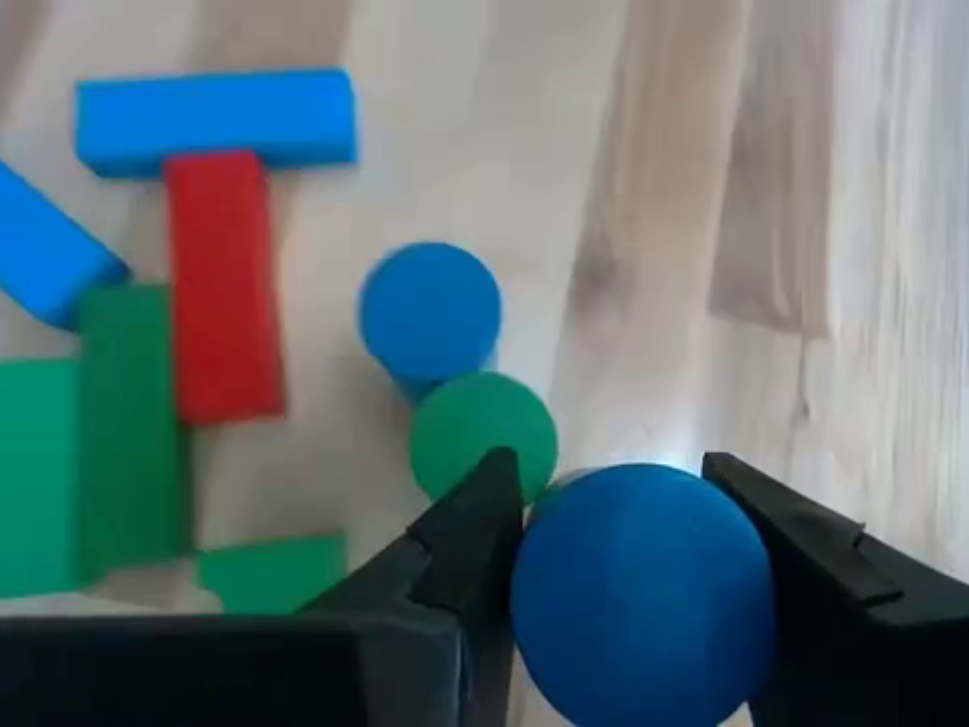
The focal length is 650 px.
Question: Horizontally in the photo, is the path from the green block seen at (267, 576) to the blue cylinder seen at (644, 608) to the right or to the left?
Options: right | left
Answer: right

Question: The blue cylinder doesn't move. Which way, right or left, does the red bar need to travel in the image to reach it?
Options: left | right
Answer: right

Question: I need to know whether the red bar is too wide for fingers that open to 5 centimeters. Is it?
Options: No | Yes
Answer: No

